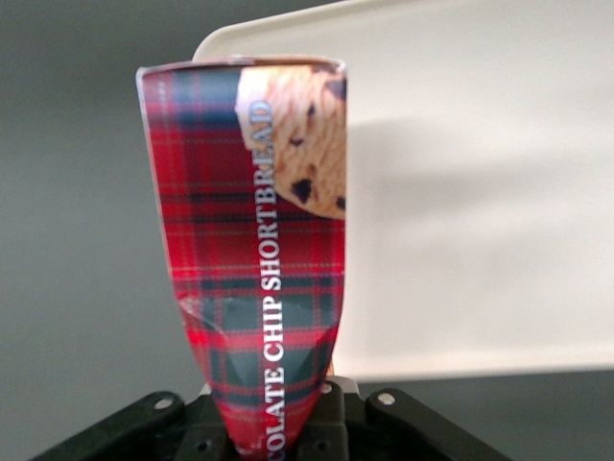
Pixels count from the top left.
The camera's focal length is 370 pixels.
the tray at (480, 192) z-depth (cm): 28.7
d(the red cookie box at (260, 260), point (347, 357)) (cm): 27.3
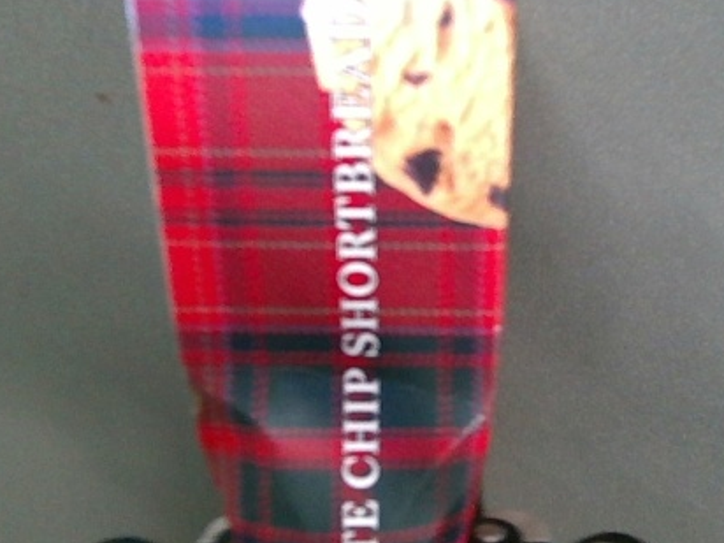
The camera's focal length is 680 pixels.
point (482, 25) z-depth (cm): 6.8
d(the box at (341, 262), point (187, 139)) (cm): 2.1
